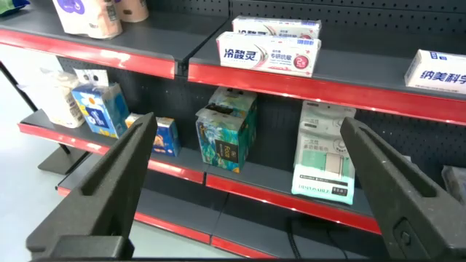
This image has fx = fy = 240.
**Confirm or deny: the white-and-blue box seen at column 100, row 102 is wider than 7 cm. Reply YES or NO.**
YES

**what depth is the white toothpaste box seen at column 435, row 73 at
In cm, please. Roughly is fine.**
I'd say 41 cm.

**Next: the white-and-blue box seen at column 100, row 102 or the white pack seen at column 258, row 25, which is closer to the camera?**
The white pack sits closer.

